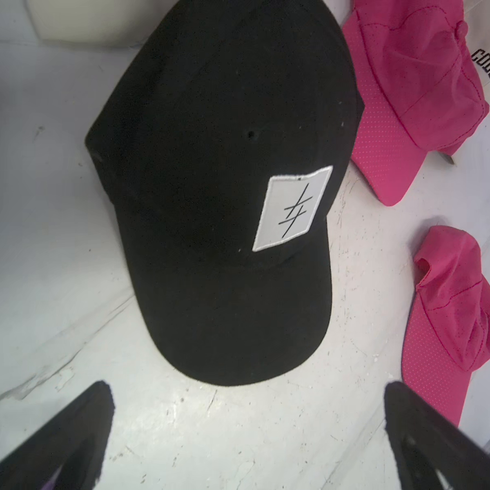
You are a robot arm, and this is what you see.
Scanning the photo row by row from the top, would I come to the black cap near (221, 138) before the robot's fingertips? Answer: Yes.
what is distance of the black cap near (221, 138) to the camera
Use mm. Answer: Depth: 123 millimetres.
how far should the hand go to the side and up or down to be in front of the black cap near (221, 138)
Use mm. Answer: Needs 14 millimetres to the left and 71 millimetres up to point at the black cap near (221, 138).
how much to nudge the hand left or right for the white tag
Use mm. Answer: Looks like 23 millimetres to the right.
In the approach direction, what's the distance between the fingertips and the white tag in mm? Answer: I'd say 83 millimetres.
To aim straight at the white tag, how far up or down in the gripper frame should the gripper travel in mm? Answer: Go 42 millimetres up.
